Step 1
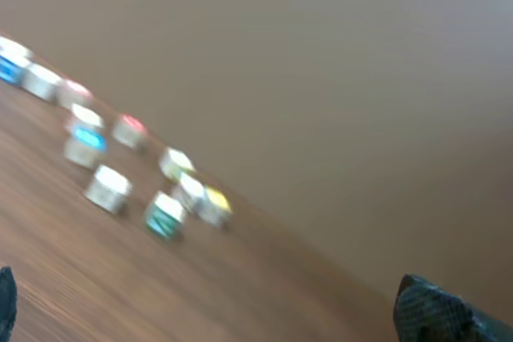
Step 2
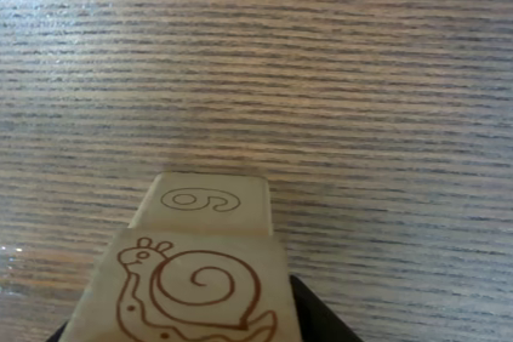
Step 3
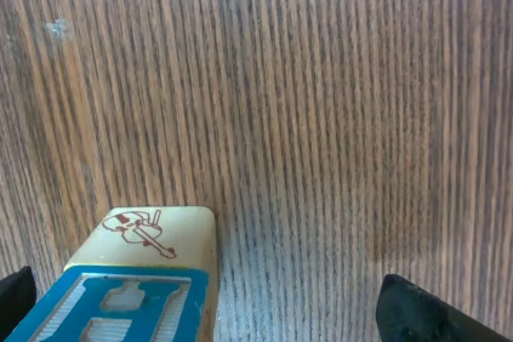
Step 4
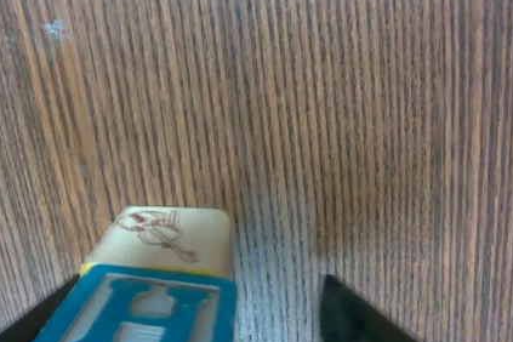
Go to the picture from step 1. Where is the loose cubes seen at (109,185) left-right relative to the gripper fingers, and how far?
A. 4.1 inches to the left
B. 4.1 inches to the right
A
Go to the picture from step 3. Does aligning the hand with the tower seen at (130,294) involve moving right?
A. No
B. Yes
A
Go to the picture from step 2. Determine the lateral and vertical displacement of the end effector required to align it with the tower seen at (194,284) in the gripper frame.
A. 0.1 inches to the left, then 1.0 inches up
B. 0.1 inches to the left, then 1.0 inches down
A
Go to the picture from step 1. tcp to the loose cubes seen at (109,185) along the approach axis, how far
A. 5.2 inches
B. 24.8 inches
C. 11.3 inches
C
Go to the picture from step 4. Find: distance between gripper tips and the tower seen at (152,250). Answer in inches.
0.8 inches
